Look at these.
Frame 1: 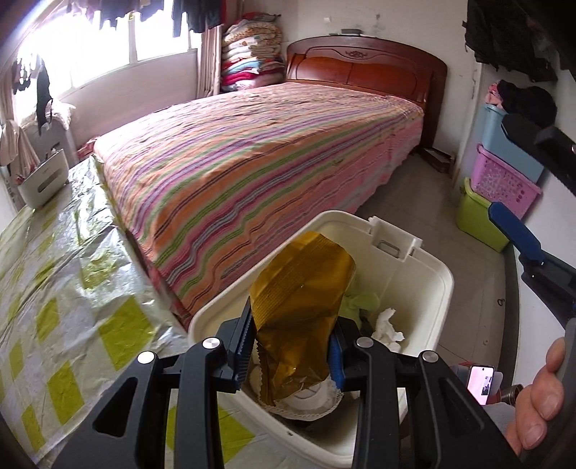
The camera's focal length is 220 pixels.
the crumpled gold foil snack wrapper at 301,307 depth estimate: 8.7 centimetres
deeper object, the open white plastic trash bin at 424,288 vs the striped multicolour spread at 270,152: The striped multicolour spread
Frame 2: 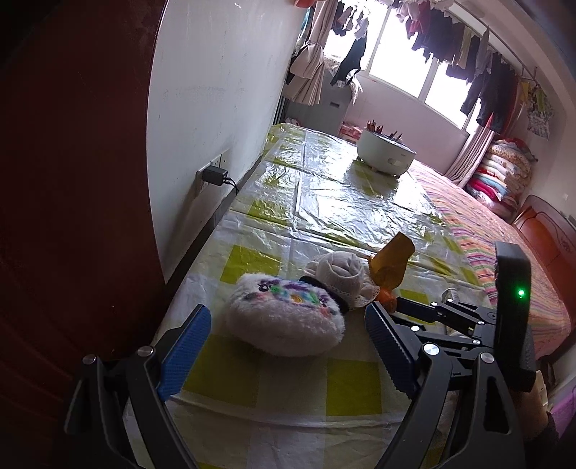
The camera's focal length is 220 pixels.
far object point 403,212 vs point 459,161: Point 459,161
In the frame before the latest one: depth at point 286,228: 49.8 centimetres
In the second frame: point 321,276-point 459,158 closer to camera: Point 321,276
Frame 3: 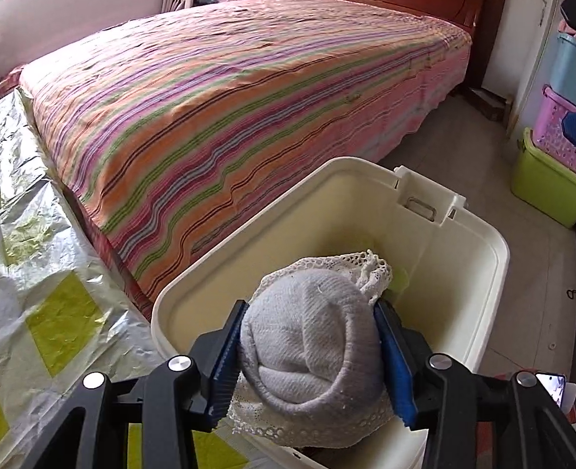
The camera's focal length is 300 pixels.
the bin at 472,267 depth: 21.2 centimetres
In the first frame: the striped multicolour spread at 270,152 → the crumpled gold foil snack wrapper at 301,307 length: 37.8 centimetres
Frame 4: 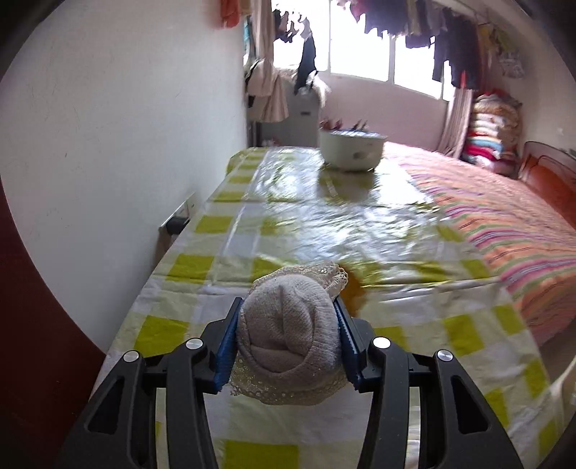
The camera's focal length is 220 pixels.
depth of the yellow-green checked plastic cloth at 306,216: 38.7 centimetres
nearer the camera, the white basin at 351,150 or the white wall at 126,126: The white wall
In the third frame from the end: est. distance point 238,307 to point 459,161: 323.7 centimetres
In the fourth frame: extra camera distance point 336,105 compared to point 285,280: 200.6 centimetres
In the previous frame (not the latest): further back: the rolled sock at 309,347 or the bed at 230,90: The bed
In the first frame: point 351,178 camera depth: 68.0 centimetres
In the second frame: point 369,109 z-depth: 210.4 centimetres
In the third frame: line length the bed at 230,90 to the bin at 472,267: 34.2 centimetres
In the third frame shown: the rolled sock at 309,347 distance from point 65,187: 38.1 centimetres
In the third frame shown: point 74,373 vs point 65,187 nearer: Point 74,373
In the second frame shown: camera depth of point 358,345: 19.3 centimetres
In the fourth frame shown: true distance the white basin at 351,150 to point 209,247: 47.2 centimetres
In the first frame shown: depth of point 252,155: 37.8 centimetres
